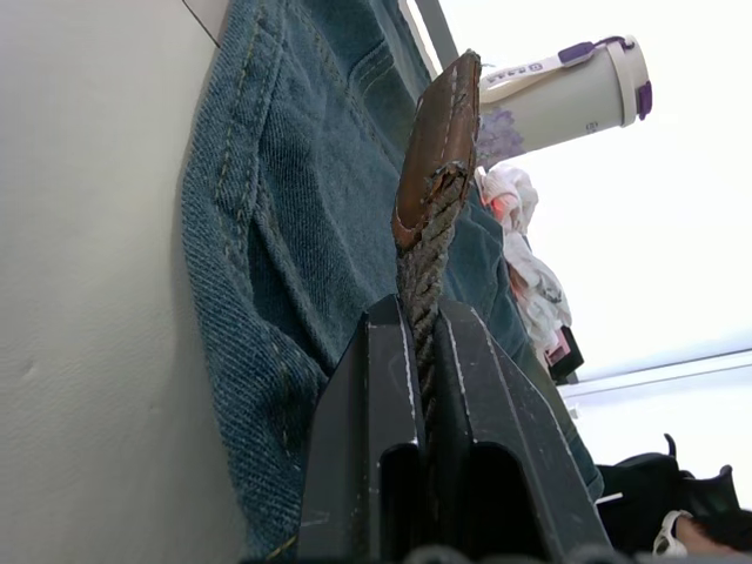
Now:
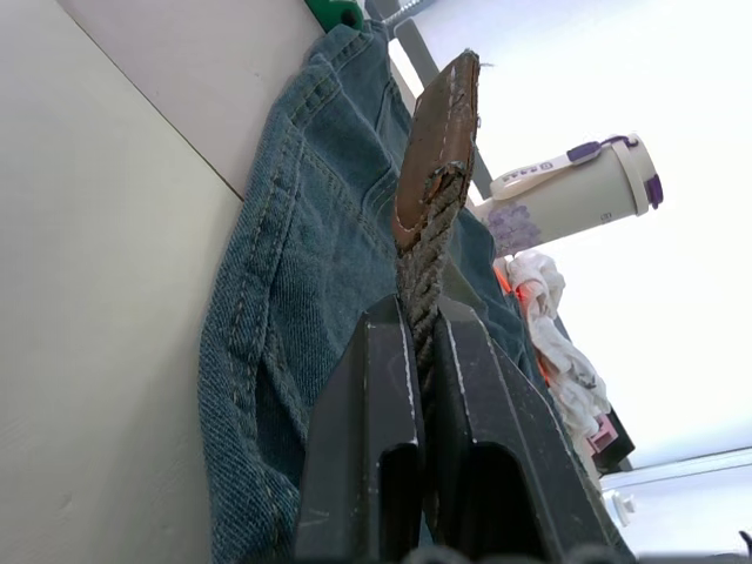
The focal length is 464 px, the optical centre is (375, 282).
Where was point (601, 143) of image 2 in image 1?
[595, 44]
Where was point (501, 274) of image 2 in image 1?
[478, 185]
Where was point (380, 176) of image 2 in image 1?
[371, 49]
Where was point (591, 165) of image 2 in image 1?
[583, 67]
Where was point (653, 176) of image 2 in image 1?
[645, 83]
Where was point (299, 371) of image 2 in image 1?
[292, 239]
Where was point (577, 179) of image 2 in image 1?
[566, 82]
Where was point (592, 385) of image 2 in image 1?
[558, 300]
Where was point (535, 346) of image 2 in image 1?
[506, 260]
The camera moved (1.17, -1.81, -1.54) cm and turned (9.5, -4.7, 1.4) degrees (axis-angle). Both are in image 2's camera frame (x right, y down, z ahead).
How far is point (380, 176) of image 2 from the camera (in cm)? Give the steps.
Same point in image 1: (371, 49)
Lens distortion: small
With the camera's turn undone = (371, 49) rotated by (-9.5, 4.7, -1.4) degrees = (404, 138)
Disparity in y = 138 - 176 = -38 px
Pixels from centre = 138 - 282 = -144 px
Depth = (focal length · move down - pixels from centre · move ahead) / disparity = (464 · (-1.81) - (-144) · (-1.54)) / (-38) = (-839.84 - 221.76) / (-38) = -1061.6 / (-38) = 27.9 cm
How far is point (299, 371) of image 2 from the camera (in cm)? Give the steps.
Same point in image 1: (292, 239)
Lens distortion: small
With the camera's turn undone = (292, 239) rotated by (-9.5, 4.7, -1.4) degrees = (331, 318)
Disparity in y = 318 - 371 = -53 px
Pixels from centre = 318 - 282 = 36 px
Depth = (focal length · move down - pixels from centre · move ahead) / disparity = (464 · (-1.81) - 36 · (-1.54)) / (-53) = (-839.84 - (-55.44)) / (-53) = -784.4 / (-53) = 14.8 cm
